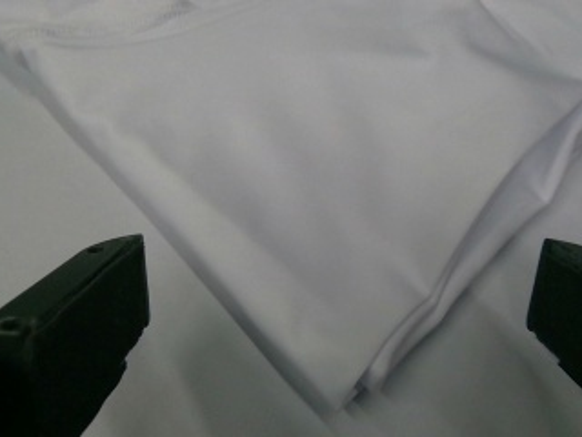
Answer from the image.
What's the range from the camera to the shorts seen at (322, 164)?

124 mm

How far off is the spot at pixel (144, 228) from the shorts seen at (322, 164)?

60 mm

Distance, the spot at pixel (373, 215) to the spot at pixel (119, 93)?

99 mm

